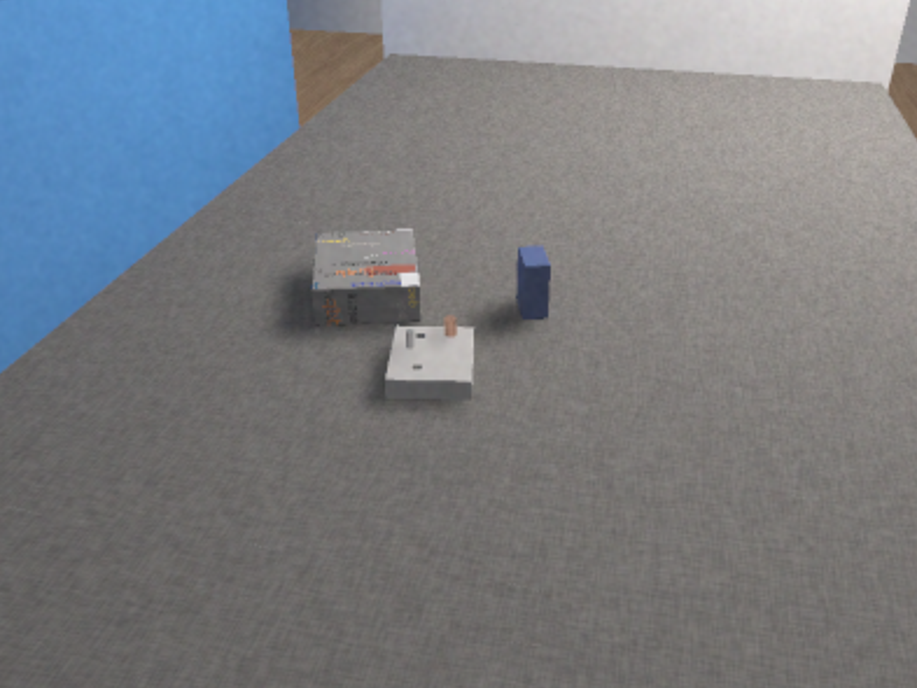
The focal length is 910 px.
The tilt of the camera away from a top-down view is 60°.
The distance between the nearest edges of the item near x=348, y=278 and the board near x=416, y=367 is 34 millimeters.
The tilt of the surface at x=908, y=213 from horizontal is 0°.
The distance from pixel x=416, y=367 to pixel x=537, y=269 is 143 millimeters.
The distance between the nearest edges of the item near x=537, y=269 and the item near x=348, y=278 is 86 millimeters.
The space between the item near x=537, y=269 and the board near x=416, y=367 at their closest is 58 millimeters.
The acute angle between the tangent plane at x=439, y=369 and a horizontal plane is 2°.
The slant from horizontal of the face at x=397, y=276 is 2°.
